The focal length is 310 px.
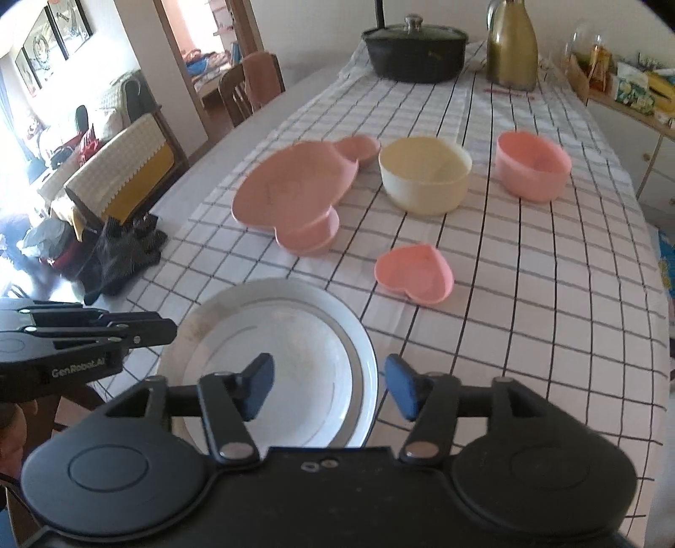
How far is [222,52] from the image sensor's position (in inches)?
114.57

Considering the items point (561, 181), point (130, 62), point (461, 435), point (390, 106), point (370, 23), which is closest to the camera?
point (461, 435)

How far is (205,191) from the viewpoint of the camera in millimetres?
484

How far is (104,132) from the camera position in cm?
147.9

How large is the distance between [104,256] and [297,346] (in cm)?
35.5

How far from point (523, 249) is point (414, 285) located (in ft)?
0.473

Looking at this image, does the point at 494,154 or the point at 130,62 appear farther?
the point at 130,62

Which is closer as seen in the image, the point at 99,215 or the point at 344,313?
the point at 344,313

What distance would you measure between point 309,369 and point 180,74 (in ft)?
7.988

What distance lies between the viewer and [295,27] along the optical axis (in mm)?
998

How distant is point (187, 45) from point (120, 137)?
2677 mm

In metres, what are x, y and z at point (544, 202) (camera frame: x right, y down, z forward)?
(0.289, -0.115, 0.345)

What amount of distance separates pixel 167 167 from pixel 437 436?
2245 millimetres

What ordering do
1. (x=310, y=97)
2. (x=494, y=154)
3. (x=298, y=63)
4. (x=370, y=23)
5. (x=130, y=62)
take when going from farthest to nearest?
(x=130, y=62) → (x=298, y=63) → (x=370, y=23) → (x=310, y=97) → (x=494, y=154)

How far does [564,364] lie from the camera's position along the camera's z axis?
228 mm

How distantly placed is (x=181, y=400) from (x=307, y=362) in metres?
0.193

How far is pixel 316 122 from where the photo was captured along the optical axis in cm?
56.1

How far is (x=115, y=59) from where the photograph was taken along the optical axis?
4.416 feet

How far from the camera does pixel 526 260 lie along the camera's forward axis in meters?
0.301

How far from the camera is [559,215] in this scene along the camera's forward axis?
32.9 cm

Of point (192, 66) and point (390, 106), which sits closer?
point (390, 106)

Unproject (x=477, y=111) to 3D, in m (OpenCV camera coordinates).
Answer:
(0.295, -0.355, 0.512)

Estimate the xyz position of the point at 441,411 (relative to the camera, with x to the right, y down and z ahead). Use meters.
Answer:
(0.027, 0.031, 0.070)
